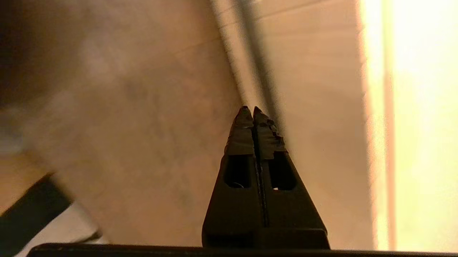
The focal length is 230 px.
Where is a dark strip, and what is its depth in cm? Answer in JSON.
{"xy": [43, 202], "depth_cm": 50.8}
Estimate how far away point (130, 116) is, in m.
0.517
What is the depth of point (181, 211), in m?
0.625
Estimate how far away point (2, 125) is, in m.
0.444
